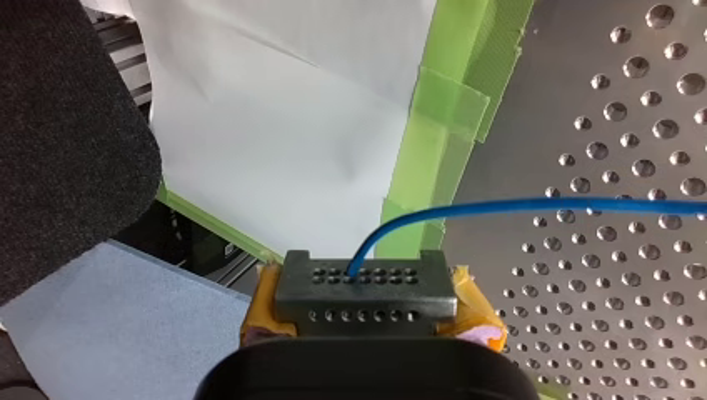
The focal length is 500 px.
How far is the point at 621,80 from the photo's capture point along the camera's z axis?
20.2 cm

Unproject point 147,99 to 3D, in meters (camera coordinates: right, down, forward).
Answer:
(-0.201, -0.111, 0.487)

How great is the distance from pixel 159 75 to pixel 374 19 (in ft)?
0.823

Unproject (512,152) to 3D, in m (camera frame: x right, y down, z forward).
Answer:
(0.078, -0.031, 0.249)

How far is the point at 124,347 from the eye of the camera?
1.829 feet

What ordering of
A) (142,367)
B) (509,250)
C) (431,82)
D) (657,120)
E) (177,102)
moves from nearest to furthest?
(657,120) → (431,82) → (509,250) → (177,102) → (142,367)

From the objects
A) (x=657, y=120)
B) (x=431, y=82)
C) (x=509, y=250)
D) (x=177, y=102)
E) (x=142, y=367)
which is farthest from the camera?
(x=142, y=367)

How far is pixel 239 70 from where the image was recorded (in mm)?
350

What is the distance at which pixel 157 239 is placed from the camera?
34.39 inches

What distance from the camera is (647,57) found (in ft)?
0.632

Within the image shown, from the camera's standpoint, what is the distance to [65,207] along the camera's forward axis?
42.8cm

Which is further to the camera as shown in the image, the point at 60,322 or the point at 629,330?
the point at 60,322

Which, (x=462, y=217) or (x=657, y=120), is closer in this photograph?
(x=657, y=120)

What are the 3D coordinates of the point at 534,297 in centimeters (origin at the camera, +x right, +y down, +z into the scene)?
(10.4, 4.9, 29.4)

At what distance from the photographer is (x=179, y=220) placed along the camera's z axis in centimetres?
87.8

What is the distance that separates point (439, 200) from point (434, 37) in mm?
95

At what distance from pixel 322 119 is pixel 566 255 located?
0.535ft

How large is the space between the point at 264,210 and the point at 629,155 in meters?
0.279

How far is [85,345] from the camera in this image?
0.594 meters

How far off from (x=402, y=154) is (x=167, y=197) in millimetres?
308

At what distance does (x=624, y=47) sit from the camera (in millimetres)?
195

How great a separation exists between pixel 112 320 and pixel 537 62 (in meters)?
0.498

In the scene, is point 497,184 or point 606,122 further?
point 497,184
